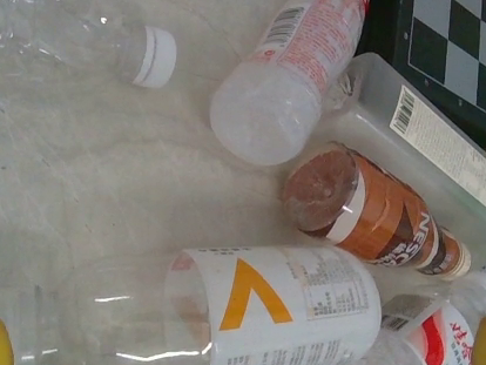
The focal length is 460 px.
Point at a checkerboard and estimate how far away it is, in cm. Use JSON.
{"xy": [457, 20], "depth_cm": 36.4}
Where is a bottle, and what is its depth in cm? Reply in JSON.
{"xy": [265, 107], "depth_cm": 23.1}
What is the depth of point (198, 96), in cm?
28.1
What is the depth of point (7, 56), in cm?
22.8
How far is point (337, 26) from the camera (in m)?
0.270
